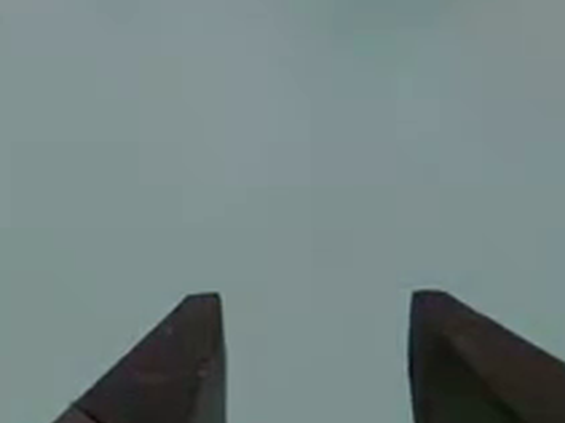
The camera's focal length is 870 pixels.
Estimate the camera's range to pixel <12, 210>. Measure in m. 0.259m
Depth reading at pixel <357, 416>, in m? 0.224m
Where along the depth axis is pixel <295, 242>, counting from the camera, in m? 0.253m
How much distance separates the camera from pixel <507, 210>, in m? 0.261m
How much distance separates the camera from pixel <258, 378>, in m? 0.229m
